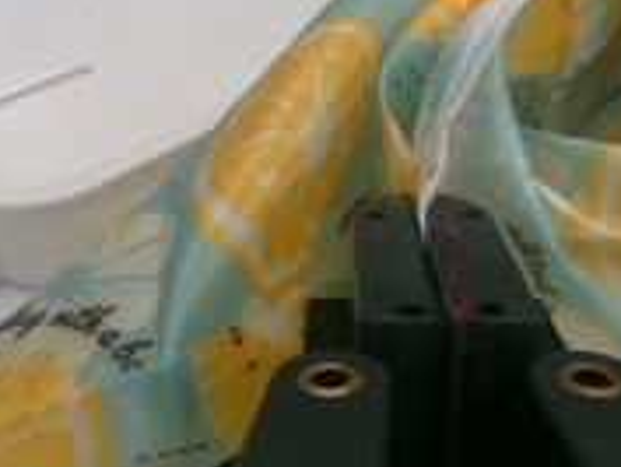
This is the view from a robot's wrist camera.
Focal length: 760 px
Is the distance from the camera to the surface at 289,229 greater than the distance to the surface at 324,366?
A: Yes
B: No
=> A
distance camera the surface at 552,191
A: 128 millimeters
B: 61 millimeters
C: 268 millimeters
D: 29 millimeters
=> A
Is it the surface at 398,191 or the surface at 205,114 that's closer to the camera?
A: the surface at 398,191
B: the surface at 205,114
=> A
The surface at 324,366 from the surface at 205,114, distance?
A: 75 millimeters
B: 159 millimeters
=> B
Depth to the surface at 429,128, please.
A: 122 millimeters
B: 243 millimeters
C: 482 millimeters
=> A
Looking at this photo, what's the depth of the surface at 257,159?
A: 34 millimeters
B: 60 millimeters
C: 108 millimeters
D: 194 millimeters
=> C
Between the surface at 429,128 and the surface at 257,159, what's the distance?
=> 31 millimeters
